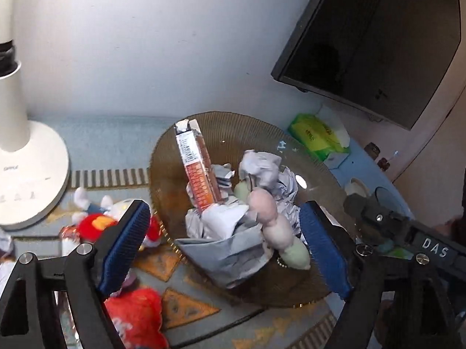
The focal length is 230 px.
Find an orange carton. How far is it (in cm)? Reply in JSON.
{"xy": [197, 169], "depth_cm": 21.5}
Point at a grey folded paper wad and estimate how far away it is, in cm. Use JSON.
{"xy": [225, 250], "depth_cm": 16.4}
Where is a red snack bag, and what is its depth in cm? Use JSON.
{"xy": [140, 327], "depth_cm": 12.6}
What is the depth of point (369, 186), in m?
0.442
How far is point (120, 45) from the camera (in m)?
0.255
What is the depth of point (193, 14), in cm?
26.7
